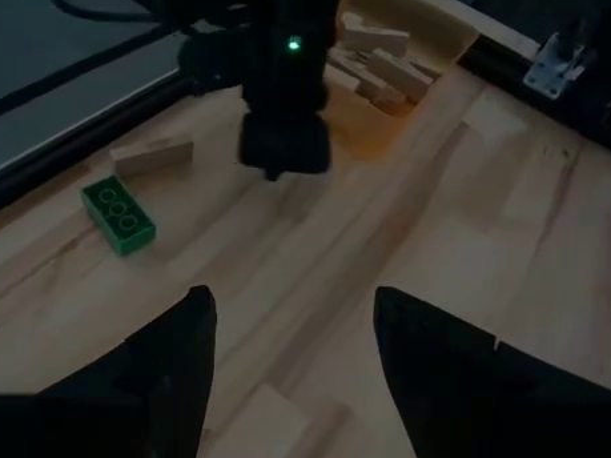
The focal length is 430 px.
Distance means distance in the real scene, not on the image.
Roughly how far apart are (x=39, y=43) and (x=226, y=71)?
5.748 ft

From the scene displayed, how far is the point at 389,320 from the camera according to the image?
0.099 metres

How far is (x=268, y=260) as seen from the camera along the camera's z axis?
370 millimetres

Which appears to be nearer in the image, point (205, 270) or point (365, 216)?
point (205, 270)

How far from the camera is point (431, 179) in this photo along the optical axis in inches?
19.07

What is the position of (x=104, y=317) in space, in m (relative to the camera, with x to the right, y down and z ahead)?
(-0.148, 0.065, 0.302)

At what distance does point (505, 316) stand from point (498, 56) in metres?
0.415

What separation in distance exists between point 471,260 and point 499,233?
5.6 centimetres

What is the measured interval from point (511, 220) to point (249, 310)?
306mm

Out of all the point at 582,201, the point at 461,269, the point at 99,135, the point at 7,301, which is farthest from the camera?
the point at 582,201

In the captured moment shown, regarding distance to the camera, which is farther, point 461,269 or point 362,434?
point 461,269

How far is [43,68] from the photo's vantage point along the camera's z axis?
1539 millimetres

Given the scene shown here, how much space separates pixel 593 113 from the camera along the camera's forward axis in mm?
596

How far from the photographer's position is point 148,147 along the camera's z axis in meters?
0.373

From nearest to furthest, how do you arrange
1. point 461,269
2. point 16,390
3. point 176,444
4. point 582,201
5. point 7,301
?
point 176,444, point 16,390, point 7,301, point 461,269, point 582,201

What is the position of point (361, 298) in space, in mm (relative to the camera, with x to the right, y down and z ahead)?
(47, 60, 373)

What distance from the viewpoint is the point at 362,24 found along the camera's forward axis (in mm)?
623

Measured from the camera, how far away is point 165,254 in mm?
345

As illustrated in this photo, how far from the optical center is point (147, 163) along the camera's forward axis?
0.378 m

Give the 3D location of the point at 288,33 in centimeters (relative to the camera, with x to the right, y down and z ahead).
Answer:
(-1.2, -13.2, 29.2)

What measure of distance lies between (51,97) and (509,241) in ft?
5.209

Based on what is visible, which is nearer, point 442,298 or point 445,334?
point 445,334

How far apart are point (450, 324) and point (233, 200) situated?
326mm
